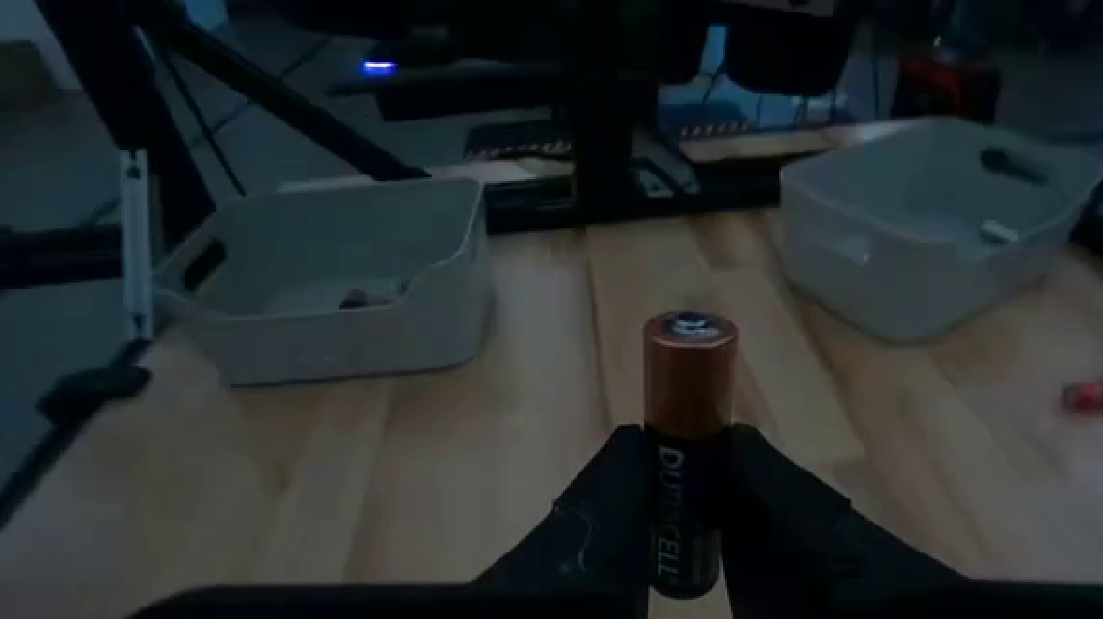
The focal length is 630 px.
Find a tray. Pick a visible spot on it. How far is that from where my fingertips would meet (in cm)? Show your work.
Where the fingertips would meet: pixel (682, 453), depth ≈ 10.9 cm
Tray: pixel (947, 189), depth ≈ 52.1 cm
Ahead = object depth − fingertip depth = 52.1 − 10.9 = 41.2 cm
Right of the fingertips ≈ 26.3 cm
Down from the fingertips ≈ -15.0 cm
Straight-line distance = √(ahead² + right² + down²) = √(41.2² + 26.3² + (-15.0)²) = 51.1 cm
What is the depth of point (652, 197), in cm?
57.0
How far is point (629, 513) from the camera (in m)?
0.072
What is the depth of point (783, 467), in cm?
8.6
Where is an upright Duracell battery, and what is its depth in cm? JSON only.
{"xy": [689, 450], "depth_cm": 9.4}
